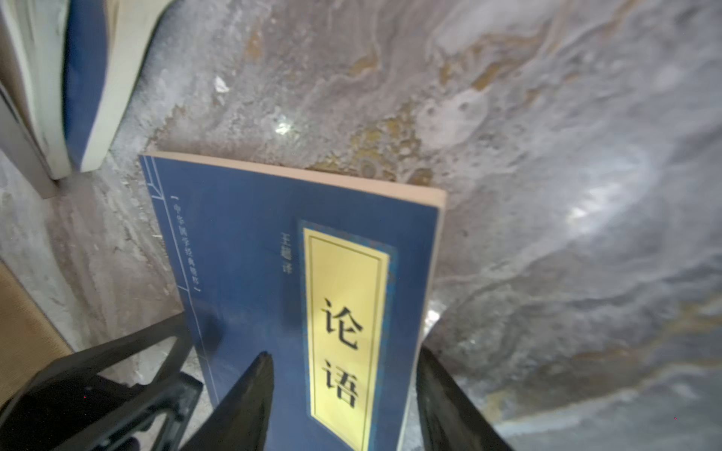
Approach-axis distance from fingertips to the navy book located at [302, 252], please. The navy book located at [302, 252]: 1.4 centimeters.
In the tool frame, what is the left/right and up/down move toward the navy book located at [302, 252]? The gripper should go 1.7 centimeters left and 3.9 centimeters up.
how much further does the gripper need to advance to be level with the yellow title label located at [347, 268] 0.5 centimeters from the fingertips.
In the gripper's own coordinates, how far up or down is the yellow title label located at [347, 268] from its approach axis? Go 3.8 centimeters up.
